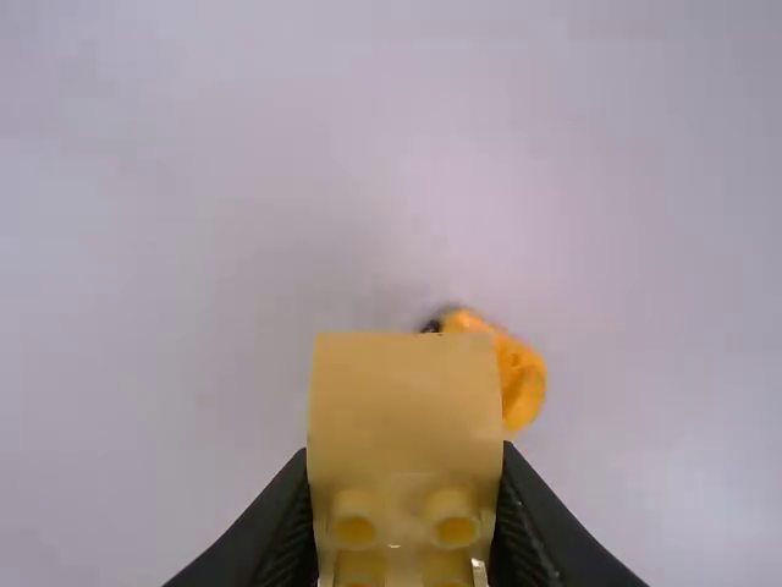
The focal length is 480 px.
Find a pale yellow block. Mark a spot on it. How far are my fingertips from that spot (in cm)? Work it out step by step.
Where the fingertips would meet: pixel (403, 471), depth ≈ 9.5 cm
Pale yellow block: pixel (406, 434), depth ≈ 7.9 cm
Forward = object depth - fingertip depth = 7.9 - 9.5 = -1.6 cm
Right of the fingertips ≈ 0.0 cm
Down from the fingertips ≈ -1.2 cm
Distance = √(forward² + right² + down²) = √((-1.6)² + 0.0² + (-1.2)²) = 2.0 cm
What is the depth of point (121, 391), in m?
0.23
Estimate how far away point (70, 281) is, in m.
0.22
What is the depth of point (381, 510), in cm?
7.9
